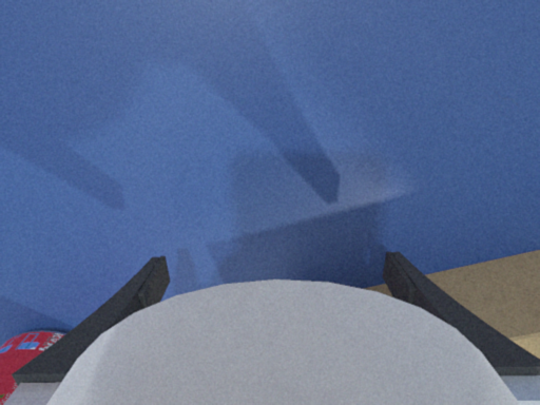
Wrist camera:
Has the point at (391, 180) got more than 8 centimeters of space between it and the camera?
Yes
